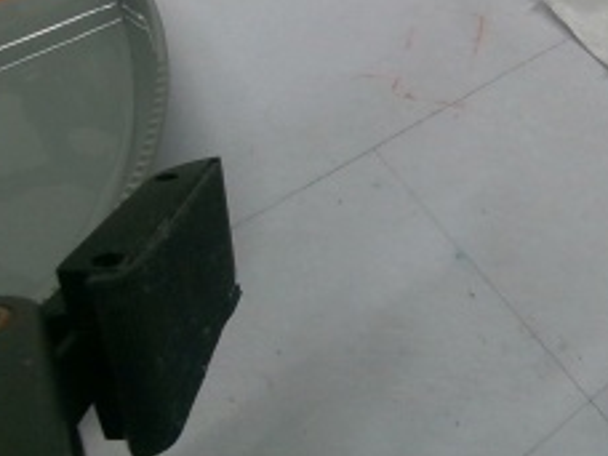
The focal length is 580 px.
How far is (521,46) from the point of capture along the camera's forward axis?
189 mm

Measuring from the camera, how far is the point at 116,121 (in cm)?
18.6

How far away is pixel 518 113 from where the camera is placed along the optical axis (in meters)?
0.176

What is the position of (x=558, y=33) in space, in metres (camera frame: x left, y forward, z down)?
(-0.088, 0.191, -0.068)

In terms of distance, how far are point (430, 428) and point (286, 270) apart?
5.5 cm

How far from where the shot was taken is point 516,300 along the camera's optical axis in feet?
0.481

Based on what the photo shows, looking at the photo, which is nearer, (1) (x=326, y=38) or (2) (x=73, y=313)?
(2) (x=73, y=313)

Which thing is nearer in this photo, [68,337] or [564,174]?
[68,337]

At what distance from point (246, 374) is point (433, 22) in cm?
13.2

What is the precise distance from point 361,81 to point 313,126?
0.92 inches

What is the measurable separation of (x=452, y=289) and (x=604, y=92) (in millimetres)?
88

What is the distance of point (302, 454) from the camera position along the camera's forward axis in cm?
13.5

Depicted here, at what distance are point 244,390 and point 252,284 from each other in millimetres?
28

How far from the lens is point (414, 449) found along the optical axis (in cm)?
13.2

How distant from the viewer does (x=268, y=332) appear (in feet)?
0.493

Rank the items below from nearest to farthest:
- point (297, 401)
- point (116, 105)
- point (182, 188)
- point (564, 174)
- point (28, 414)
point (28, 414) → point (182, 188) → point (297, 401) → point (564, 174) → point (116, 105)

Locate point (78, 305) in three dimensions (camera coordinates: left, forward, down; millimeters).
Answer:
(28, 79, 10)

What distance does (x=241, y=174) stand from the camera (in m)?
0.174

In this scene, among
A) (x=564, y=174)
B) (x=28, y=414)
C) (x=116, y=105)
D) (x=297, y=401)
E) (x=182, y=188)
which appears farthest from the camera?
(x=116, y=105)

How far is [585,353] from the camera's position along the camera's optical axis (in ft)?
0.451

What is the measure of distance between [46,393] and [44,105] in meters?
0.145

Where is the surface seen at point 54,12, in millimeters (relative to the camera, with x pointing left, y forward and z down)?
(79, 207, -70)

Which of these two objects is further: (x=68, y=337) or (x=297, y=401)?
(x=297, y=401)
